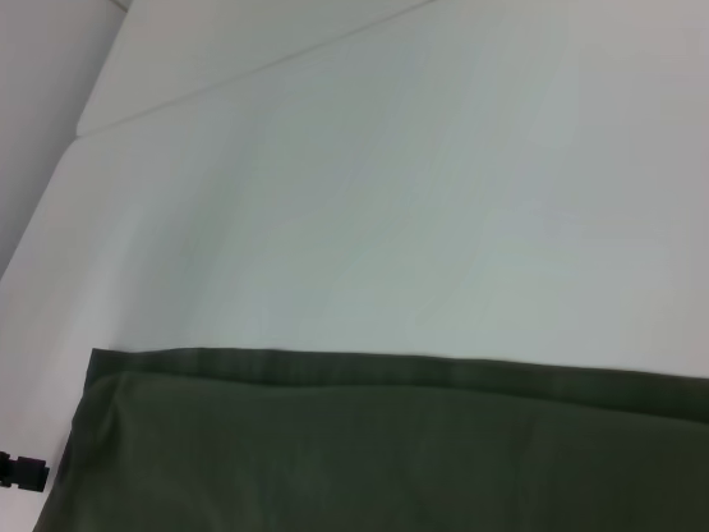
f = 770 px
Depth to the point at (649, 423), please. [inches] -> 10.9
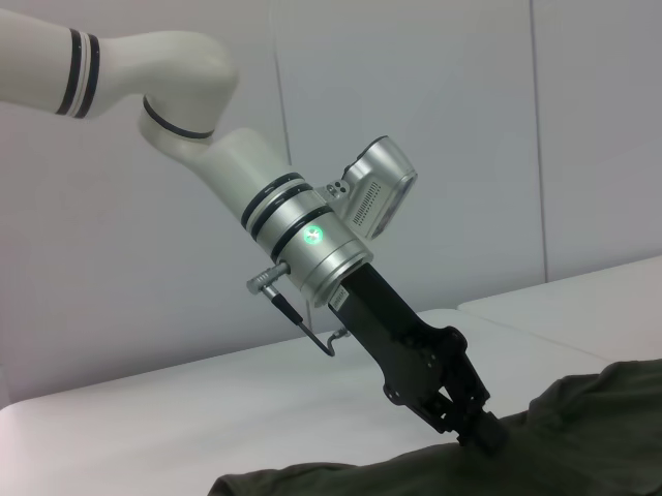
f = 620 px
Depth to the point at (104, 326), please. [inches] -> 32.0
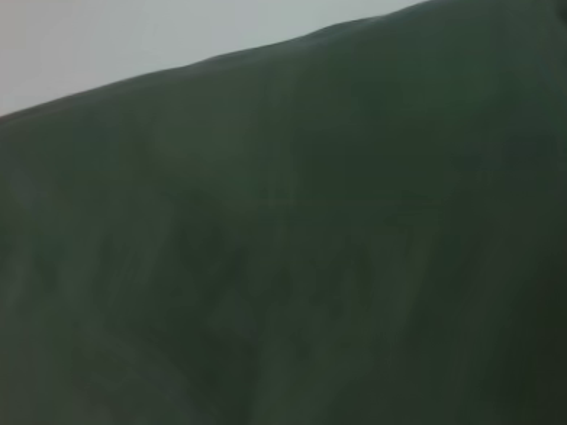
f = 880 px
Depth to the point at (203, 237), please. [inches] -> 12.7
